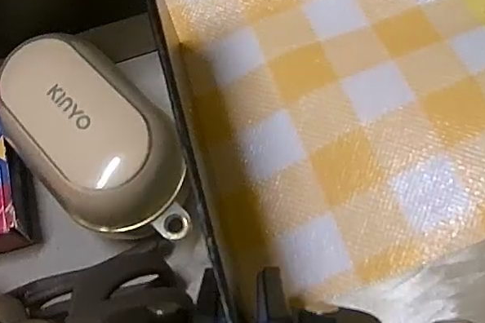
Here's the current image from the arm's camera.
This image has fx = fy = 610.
Prompt: How far should the jaws open to grab the beige case at <103, 149>? In m, please.
Response: Approximately 0.04 m.

Prompt: How far into the scene is the beige case at <103, 149>, counting from the camera? In m, please.
Response: Depth: 0.17 m.

